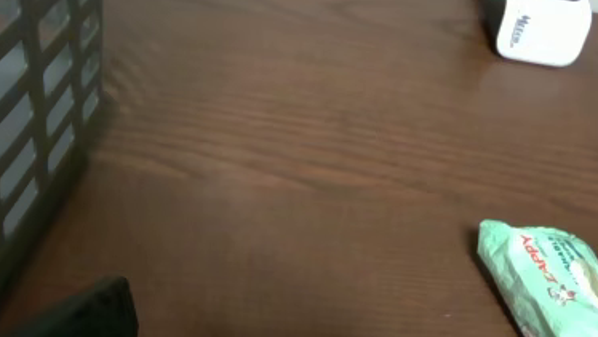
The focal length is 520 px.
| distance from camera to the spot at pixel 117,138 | 33 cm |
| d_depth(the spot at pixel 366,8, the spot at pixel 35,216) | 24 cm |
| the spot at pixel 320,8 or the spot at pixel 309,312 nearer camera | the spot at pixel 309,312 |
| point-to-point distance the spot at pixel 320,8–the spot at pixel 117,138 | 24 cm |
